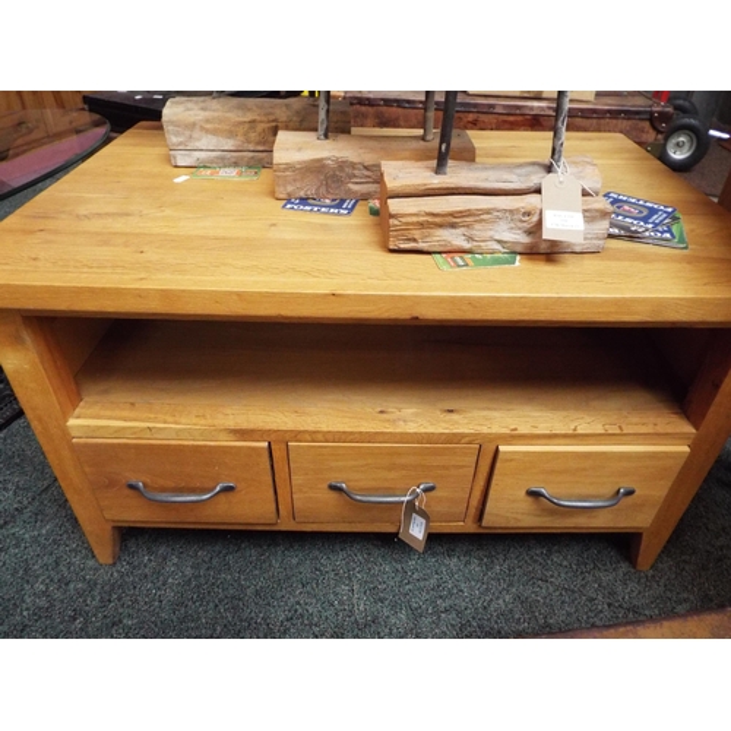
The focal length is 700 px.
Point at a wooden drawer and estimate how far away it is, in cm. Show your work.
Pixel: (579, 486)
Opposite edges: (489, 494), (674, 477)
Apparent size = sqrt((674 - 489)**2 + (494 - 477)**2) = 186 px
Actual size ~ 25.6 cm
Depth = focal length * actual size / apparent size = 700 * 25.6 / 186 = 96.3 cm
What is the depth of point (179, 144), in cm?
104.4
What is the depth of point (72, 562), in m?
1.096
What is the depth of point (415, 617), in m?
1.034
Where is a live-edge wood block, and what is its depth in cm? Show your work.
Pixel: (483, 208)
Opposite edges: (380, 205), (608, 211)
Apparent size = sqrt((608 - 380)**2 + (211 - 205)**2) = 228 px
Actual size ~ 27.7 cm
Depth = focal length * actual size / apparent size = 700 * 27.7 / 228 = 85.0 cm
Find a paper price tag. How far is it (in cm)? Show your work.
Pixel: (562, 208)
Opposite edges: (557, 174), (566, 240)
Apparent size = sqrt((566 - 557)**2 + (240 - 174)**2) = 67 px
Actual size ~ 8.0 cm
Depth = focal length * actual size / apparent size = 700 * 8.0 / 67 = 83.6 cm
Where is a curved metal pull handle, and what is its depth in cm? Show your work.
Pixel: (180, 494)
Opposite edges: (129, 487), (234, 489)
Apparent size = sqrt((234 - 129)**2 + (489 - 487)**2) = 105 px
Actual size ~ 14.5 cm
Depth = focal length * actual size / apparent size = 700 * 14.5 / 105 = 96.7 cm
